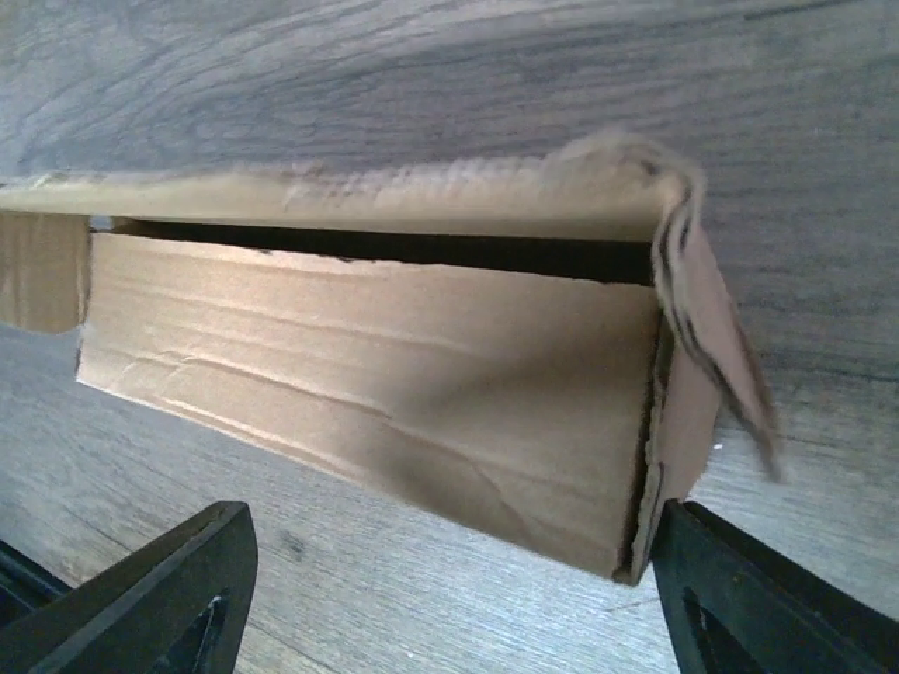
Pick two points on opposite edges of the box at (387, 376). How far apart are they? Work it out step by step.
Physical size ≈ 18.4 cm
Opposite edges: (121, 396), (750, 349)
Apparent size = √((750 - 121)² + (396 - 349)²) = 631 px
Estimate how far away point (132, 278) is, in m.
0.161
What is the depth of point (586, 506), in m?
0.092
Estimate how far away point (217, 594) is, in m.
0.079
